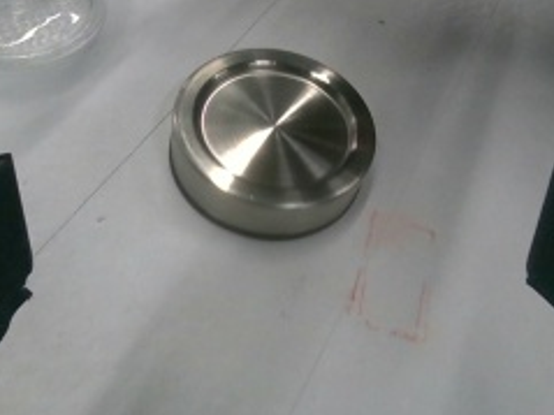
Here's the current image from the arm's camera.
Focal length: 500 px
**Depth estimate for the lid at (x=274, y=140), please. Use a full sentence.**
From the lens, the lid at (x=274, y=140) is about 6.8 in away.

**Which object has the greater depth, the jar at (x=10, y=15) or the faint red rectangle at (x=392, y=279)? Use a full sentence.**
Of the jar at (x=10, y=15) and the faint red rectangle at (x=392, y=279), the one farther from the camera is the jar.

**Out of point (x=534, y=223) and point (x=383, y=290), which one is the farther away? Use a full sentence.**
Comparing how far point (x=534, y=223) and point (x=383, y=290) are from the camera, the farther is point (x=534, y=223).

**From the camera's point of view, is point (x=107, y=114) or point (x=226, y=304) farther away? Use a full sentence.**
Between point (x=226, y=304) and point (x=107, y=114), the more distant from the lens is point (x=107, y=114).

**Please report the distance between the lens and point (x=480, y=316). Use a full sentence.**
Point (x=480, y=316) is at a depth of 6.8 in.

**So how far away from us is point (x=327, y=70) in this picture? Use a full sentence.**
Point (x=327, y=70) is at a depth of 7.6 in.

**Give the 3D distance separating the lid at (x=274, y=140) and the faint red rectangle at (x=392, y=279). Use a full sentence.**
The segment joining the lid at (x=274, y=140) and the faint red rectangle at (x=392, y=279) has a length of 2.4 in.

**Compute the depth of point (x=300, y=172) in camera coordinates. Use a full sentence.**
The distance from the camera to point (x=300, y=172) comes out to 6.6 in.

